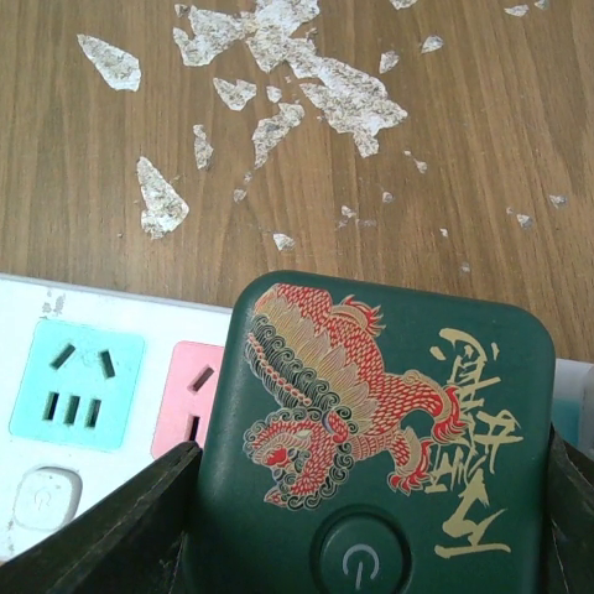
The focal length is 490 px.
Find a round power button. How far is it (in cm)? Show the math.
Position in the image: (359, 559)
Edges: (319, 554), (402, 554)
Apparent size = 402 - 319 = 83 px
Actual size: about 1.2 cm
Depth = focal length * actual size / apparent size = 490 * 1.2 / 83 = 7.1 cm
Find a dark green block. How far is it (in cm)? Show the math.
Position in the image: (365, 390)
Edges: (209, 429), (546, 454)
Apparent size = sqrt((546 - 209)^2 + (454 - 429)^2) = 338 px
Actual size: about 5.4 cm
Depth = focal length * actual size / apparent size = 490 * 5.4 / 338 = 7.8 cm
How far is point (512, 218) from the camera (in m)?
0.178
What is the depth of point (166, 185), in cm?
18.3
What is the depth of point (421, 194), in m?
0.180
